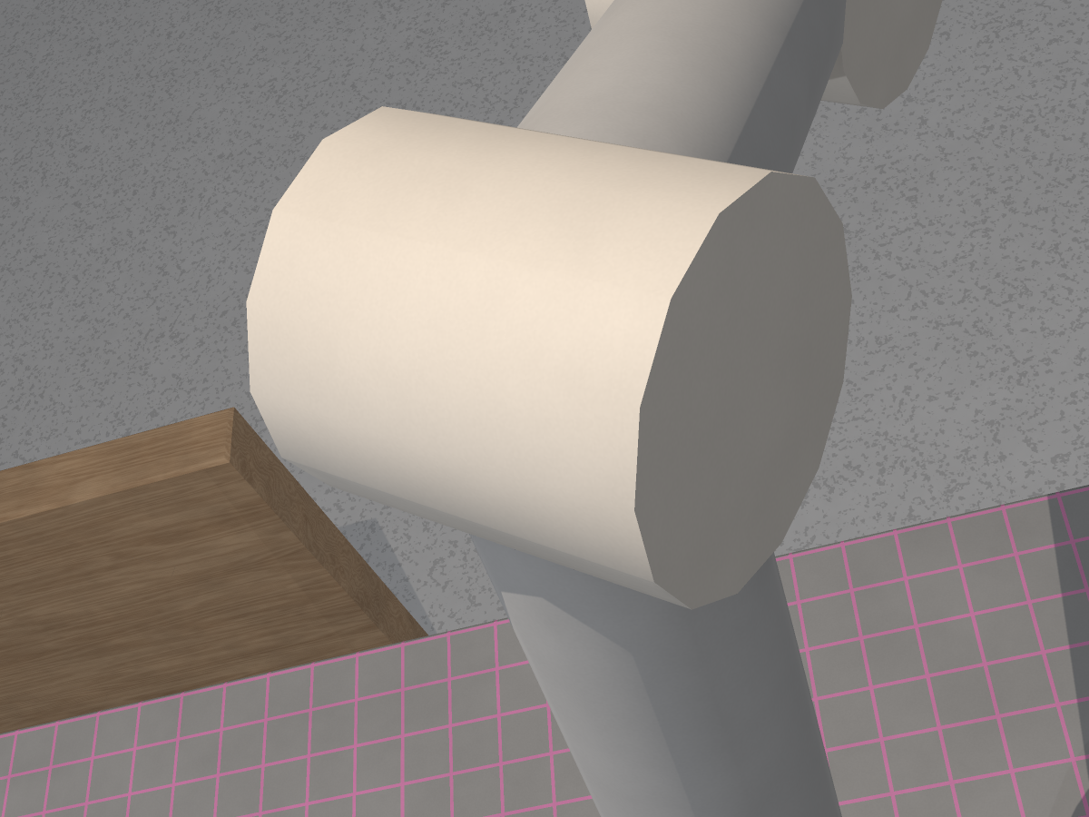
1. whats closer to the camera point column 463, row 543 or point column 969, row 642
Point column 969, row 642
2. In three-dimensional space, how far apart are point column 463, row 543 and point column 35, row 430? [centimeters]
81 cm
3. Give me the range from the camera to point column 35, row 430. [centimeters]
247 cm
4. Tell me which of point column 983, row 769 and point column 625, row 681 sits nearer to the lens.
Point column 625, row 681
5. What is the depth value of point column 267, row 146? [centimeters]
269 cm
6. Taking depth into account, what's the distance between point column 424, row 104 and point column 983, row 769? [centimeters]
206 cm
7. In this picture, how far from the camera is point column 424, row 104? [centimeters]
261 cm
